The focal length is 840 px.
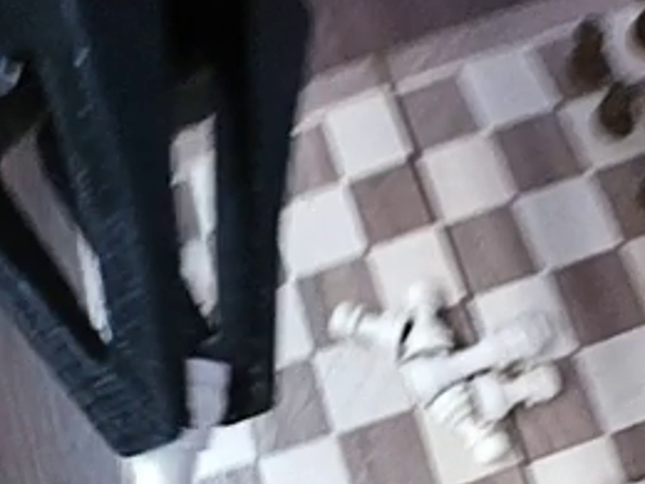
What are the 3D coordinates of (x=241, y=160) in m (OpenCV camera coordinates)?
(-0.013, -0.014, 0.141)

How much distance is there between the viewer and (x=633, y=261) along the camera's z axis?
283mm

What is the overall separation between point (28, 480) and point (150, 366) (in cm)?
25.3

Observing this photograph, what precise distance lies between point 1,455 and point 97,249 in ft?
0.869

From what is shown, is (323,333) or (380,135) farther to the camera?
(380,135)

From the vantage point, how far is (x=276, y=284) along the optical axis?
142 mm

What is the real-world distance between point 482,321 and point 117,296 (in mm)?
189

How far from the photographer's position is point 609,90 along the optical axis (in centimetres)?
28.9

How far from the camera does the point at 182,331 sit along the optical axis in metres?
0.122

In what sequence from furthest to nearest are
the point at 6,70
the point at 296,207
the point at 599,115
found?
the point at 296,207 → the point at 599,115 → the point at 6,70

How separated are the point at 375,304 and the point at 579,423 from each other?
83 mm

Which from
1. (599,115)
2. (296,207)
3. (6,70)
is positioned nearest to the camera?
(6,70)

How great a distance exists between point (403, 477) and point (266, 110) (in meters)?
0.171

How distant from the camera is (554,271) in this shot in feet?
0.947

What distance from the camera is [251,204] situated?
14.0 centimetres

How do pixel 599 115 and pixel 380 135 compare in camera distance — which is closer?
pixel 599 115

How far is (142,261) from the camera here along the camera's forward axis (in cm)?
11.8

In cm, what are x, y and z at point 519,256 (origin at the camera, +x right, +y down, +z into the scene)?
(7.0, 0.5, 29.4)

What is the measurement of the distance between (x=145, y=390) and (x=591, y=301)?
200 millimetres

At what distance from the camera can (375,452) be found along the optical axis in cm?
28.0

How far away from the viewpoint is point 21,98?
0.124 metres

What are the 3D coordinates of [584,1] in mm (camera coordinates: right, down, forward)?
(108, -101, 329)

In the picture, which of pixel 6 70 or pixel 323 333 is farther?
pixel 323 333
